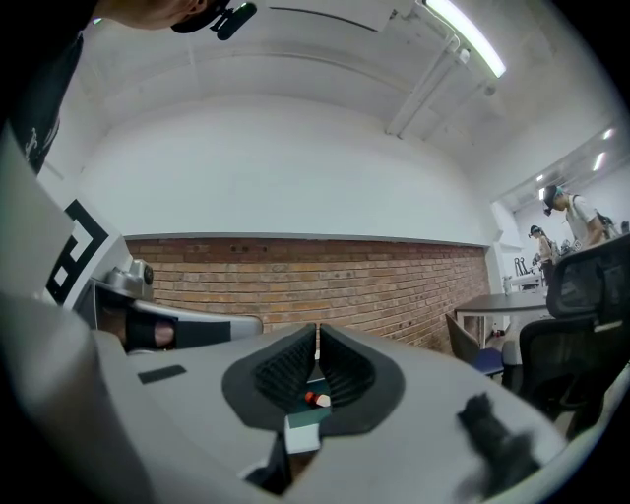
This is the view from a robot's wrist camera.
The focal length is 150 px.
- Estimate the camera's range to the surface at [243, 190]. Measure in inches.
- 32.2 in
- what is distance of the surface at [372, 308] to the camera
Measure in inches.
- 37.8 in
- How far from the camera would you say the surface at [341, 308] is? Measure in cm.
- 90.8 cm
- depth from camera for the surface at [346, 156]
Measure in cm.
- 110.9 cm
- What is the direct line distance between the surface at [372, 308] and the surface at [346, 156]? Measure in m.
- 1.214 m
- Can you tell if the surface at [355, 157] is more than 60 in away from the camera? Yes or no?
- no
